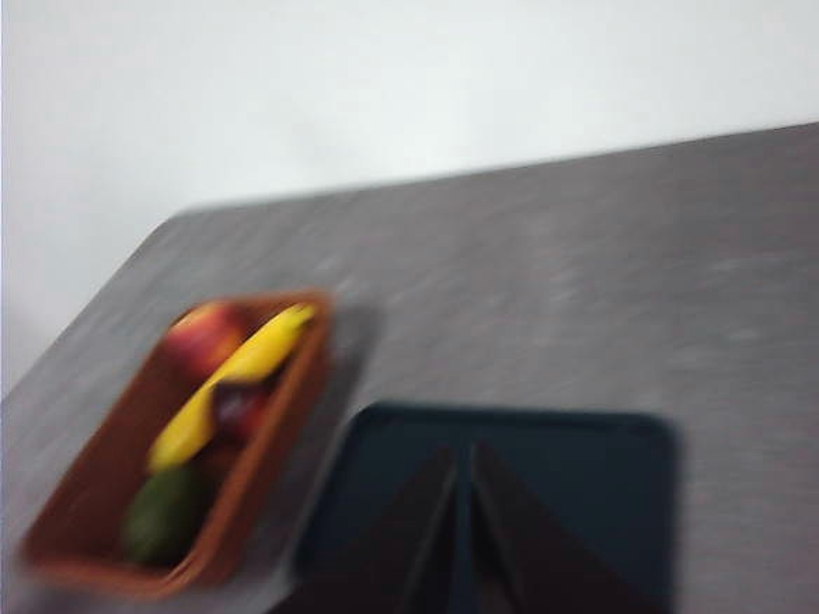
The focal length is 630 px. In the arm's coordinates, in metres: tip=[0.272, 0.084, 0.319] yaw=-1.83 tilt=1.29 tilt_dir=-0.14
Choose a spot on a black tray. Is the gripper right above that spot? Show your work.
Black tray: pixel (563, 468)
Going straight down, the gripper lands: below the image
Gap right in the image ≈ -0.033 m
Gap up in the image ≈ 0.203 m
Image right, in the arm's axes = (cos(yaw), sin(yaw)) = (cos(-1.83), sin(-1.83)) = (-0.256, -0.967)
Image up, in the arm's axes = (-sin(yaw), cos(yaw)) = (0.967, -0.256)
Move = gap right · image right + gap up · image up = -0.033 · (-0.256, -0.967) + 0.203 · (0.967, -0.256) = (0.205, -0.020) m
Target = tip + move = (0.272, 0.084) + (0.205, -0.020) = (0.477, 0.064) m
Length of the move = √(0.205² + (-0.020)²) = 0.206 m
Lined up (within 0.02 m)? 0.206 ≥ 0.02, so no
